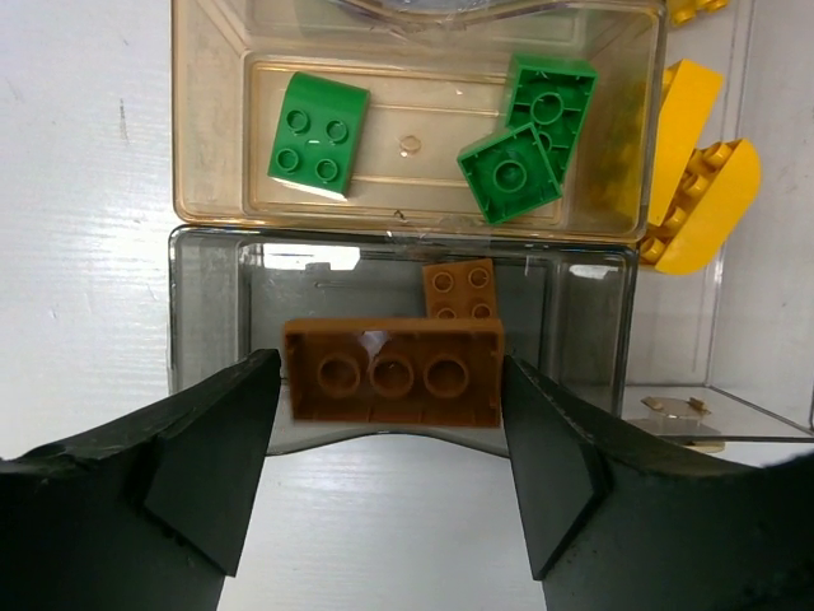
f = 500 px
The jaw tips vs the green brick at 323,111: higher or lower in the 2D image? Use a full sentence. In the 2D image, the jaw tips appear lower than the green brick at 323,111.
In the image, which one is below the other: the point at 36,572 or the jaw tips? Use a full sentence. The point at 36,572 appears below the jaw tips in the image.
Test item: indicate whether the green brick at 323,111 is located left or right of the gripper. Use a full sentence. In this image, the green brick at 323,111 sits on the gripper's left.
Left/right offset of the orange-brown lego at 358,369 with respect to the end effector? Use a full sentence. Relative to the jaws, the side-to-side position of the orange-brown lego at 358,369 is 0.3 inches to the left.
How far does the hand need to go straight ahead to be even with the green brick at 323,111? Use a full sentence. The approach depth from the fingertips to the green brick at 323,111 is about 4.2 inches.
